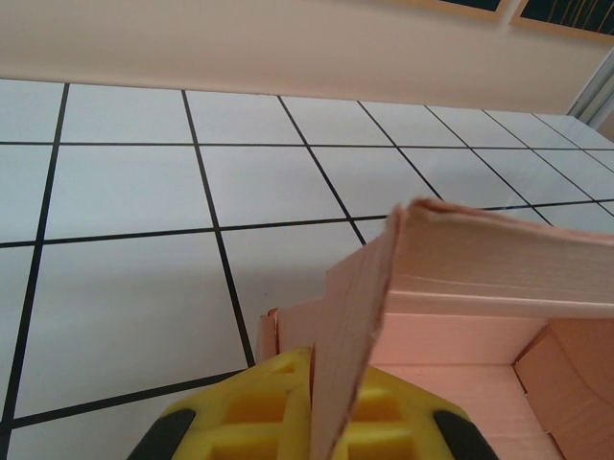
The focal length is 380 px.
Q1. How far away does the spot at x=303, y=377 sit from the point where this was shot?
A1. Approximately 7.6 centimetres

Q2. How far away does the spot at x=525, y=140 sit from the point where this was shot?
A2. Approximately 48.3 centimetres

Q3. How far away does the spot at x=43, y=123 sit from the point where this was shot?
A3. Approximately 29.0 centimetres

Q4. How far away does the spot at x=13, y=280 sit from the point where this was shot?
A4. Approximately 19.2 centimetres

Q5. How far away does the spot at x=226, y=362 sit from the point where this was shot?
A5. Approximately 18.6 centimetres

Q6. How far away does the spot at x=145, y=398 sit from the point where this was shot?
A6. Approximately 16.6 centimetres

